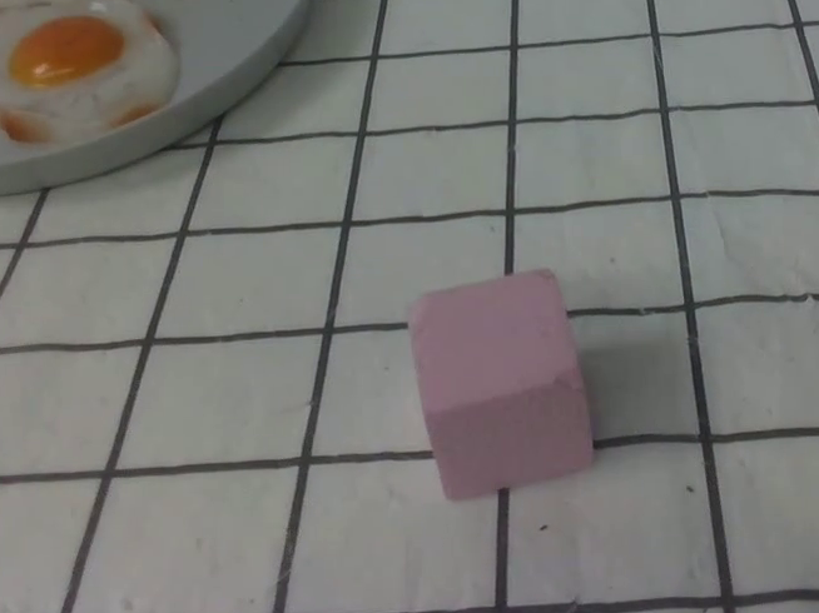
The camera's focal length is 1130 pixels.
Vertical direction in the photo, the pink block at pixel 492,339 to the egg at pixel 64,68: up.
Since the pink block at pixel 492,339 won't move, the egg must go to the right in the image to meet it.
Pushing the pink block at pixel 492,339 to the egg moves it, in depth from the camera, farther
